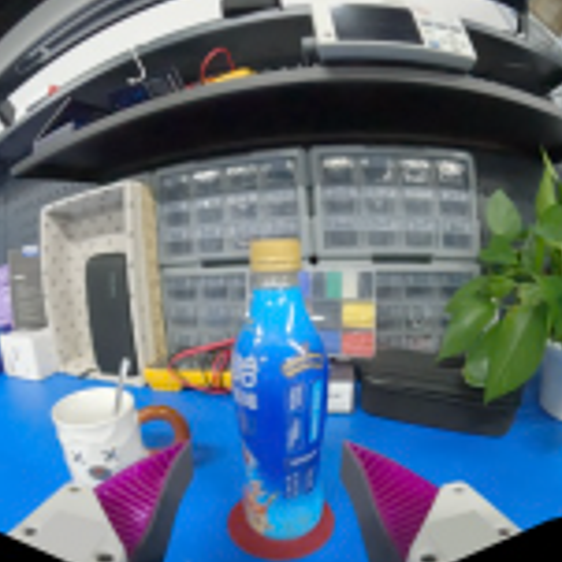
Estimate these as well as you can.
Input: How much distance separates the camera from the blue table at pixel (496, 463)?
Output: 24.8 cm
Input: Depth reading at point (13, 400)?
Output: 40.2 cm
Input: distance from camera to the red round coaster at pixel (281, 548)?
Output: 18.1 cm
